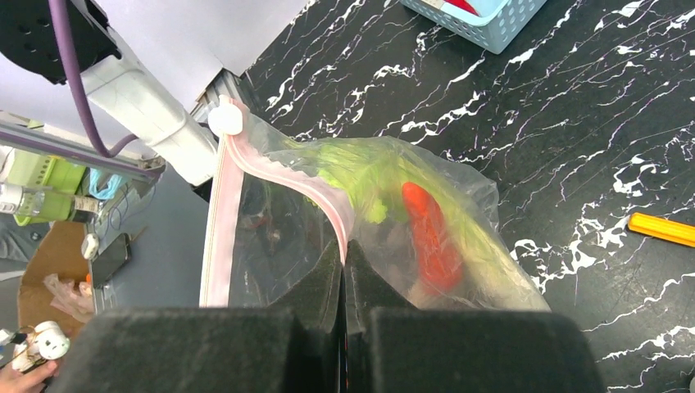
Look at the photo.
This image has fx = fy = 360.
Between the spot at pixel <260, 370> and the spot at pixel <574, 106>, how much farther out is the latter, in inches? Digits only. Answer: 14
